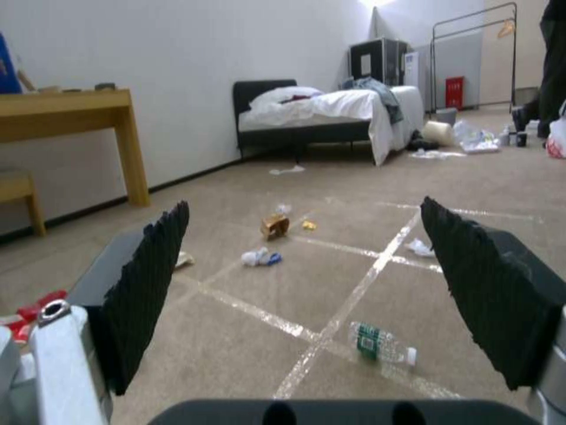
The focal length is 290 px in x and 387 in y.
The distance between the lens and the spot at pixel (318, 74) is 548.4 cm.
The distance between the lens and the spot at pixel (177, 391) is 78.5 cm.
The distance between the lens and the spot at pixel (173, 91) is 325.8 cm.
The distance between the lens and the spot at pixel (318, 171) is 298.4 cm.
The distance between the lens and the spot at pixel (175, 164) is 329.3 cm.
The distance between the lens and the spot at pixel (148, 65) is 303.2 cm.
